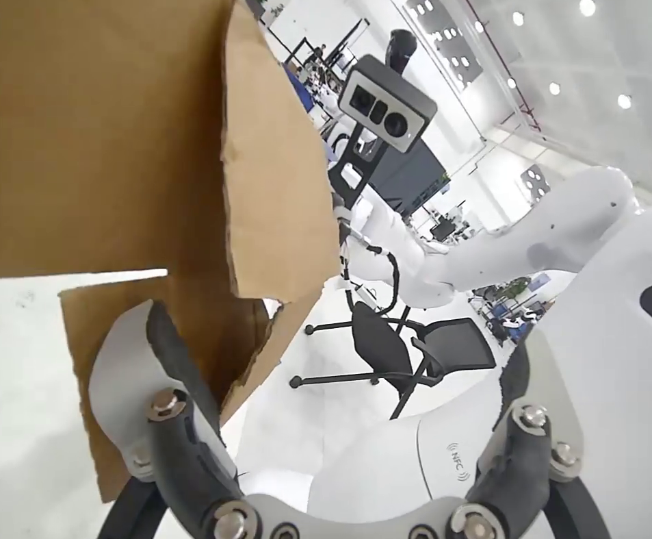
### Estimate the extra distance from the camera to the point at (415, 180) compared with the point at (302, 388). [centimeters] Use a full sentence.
Taking the point at (302, 388) as the reference, the point at (415, 180) is farther away by 336 cm.

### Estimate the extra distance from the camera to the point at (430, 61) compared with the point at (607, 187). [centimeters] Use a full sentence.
Taking the point at (607, 187) as the reference, the point at (430, 61) is farther away by 586 cm.

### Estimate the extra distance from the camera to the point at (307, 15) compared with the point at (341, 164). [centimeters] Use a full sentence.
Taking the point at (341, 164) as the reference, the point at (307, 15) is farther away by 547 cm.

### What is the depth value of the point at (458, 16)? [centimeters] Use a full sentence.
The distance between the lens and the point at (458, 16) is 590 cm.

